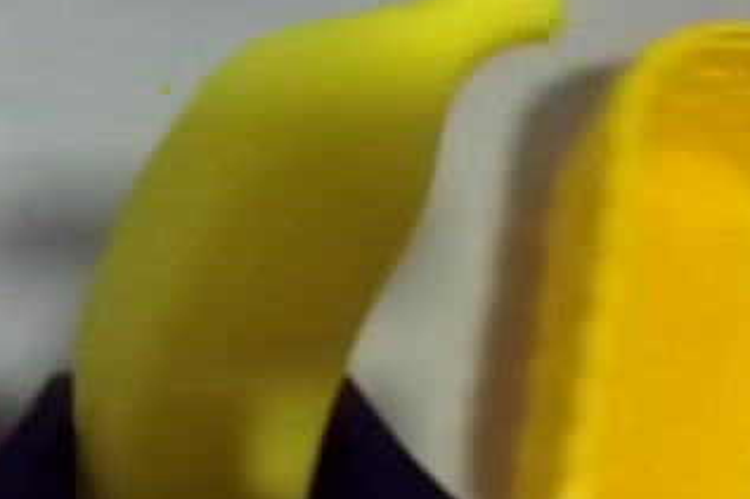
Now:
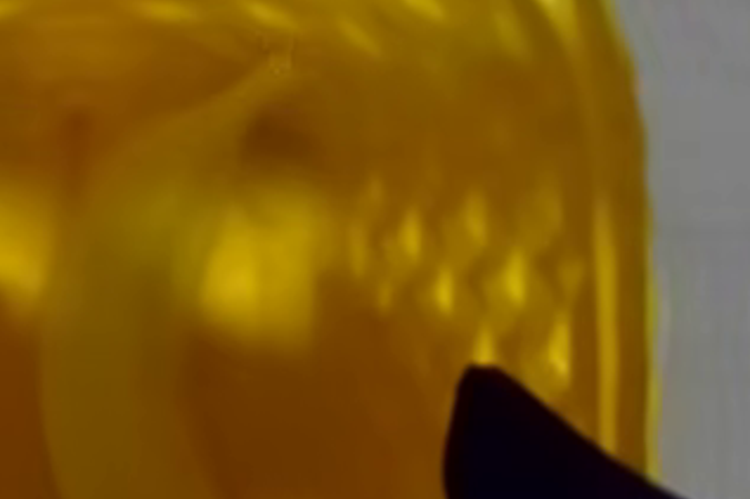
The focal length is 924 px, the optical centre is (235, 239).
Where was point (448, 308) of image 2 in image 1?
out of view
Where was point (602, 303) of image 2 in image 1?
out of view
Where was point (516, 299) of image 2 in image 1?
out of view
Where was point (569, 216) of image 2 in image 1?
out of view
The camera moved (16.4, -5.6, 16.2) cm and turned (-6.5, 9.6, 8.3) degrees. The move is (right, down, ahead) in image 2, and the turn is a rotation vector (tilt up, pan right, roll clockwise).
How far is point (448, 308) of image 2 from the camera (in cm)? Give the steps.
Same point in image 1: out of view, so can't triangulate
Depth ≈ 20.4 cm
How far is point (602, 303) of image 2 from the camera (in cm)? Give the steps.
Same point in image 1: out of view, so can't triangulate
Depth ≈ 15.9 cm
